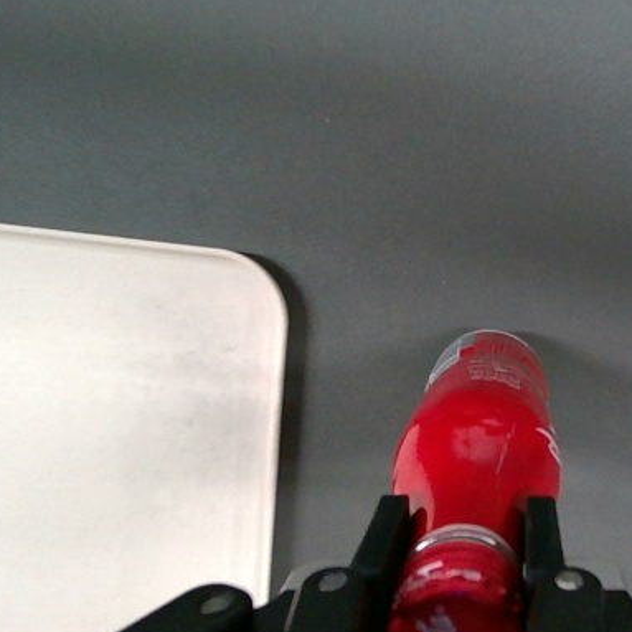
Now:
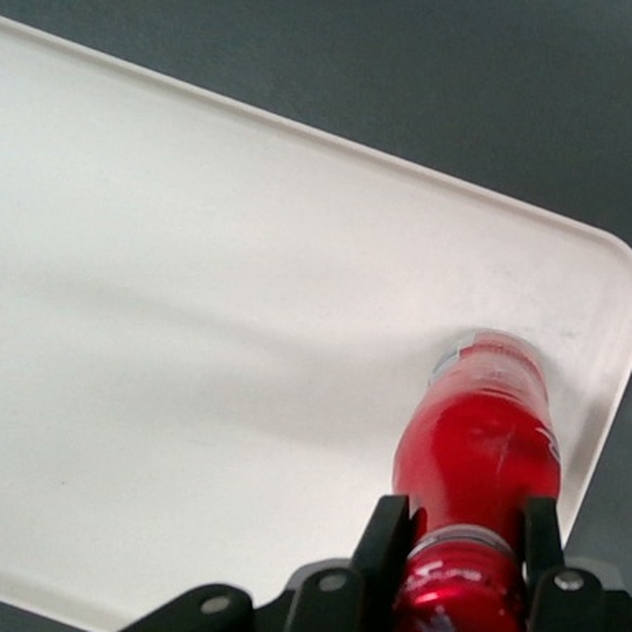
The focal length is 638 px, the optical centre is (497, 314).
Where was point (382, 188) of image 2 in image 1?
[14, 253]
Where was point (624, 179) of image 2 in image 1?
[234, 191]
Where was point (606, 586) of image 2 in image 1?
on the gripper
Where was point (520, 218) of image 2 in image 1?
[149, 251]
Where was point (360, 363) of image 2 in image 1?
[44, 418]
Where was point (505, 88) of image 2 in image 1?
[100, 131]
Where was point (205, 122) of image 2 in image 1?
out of view
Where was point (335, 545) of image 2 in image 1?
[72, 587]
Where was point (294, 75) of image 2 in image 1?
out of view
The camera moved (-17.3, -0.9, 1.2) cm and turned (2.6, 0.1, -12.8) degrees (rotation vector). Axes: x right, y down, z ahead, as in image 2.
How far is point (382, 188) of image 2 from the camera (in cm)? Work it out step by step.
Match in image 1: (14, 253)
Lens distortion: too large to triangulate
Estimated depth ≈ 30.0 cm
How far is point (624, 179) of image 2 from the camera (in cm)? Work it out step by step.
Match in image 1: (234, 191)
Lens distortion: small
With the camera's turn undone = (234, 191) rotated by (-2.6, -0.1, 12.8) degrees = (266, 166)
Disparity in x = 266 − 624 = -358 px
Pixels from centre = 266 − 497 = -231 px
Depth = (focal length × move right − pixels from centre × move ahead) ÷ disparity = (638 × (-17.3) − (-231) × 1.2) ÷ (-358) = (-11037.4 − (-277.2)) ÷ (-358) = -10760.2 ÷ (-358) = 30.1 cm
